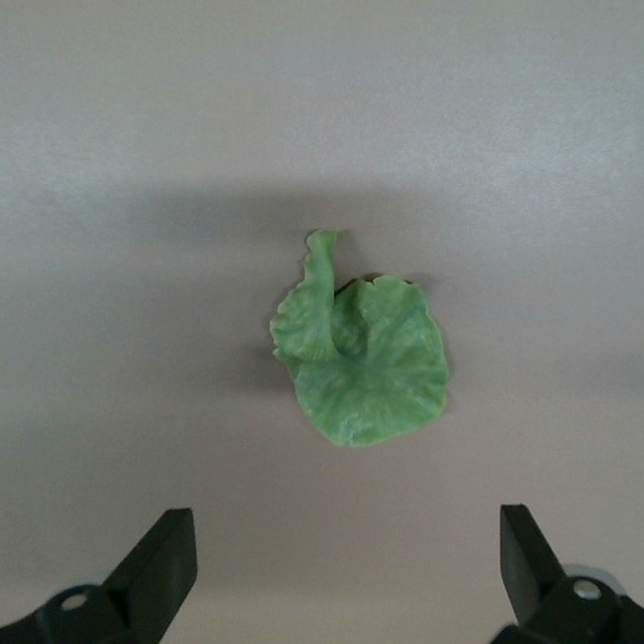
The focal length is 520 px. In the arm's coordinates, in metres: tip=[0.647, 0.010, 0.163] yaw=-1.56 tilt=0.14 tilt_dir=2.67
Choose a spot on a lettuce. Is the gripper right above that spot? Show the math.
Lettuce: at (364, 354)
Going straight down, the gripper lands at: (379, 361)
Error right in the picture ≈ -0.009 m
Error up in the picture ≈ 0.005 m
Picture right, in the arm's axes = (cos(yaw), sin(yaw)) = (cos(-1.56), sin(-1.56)) = (0.011, -1.000)
Picture up, in the arm's axes = (-sin(yaw), cos(yaw)) = (1.000, 0.011)
Move = error right × picture right + error up × picture up = -0.009 × (0.011, -1.000) + 0.005 × (1.000, 0.011) = (0.005, 0.009) m
Goal = tip + move = (0.647, 0.010) + (0.005, 0.009) = (0.652, 0.019) m
Length of the move = √(0.005² + 0.009²) = 0.010 m
Lined up (within 0.02 m)? 0.010 < 0.02, so yes
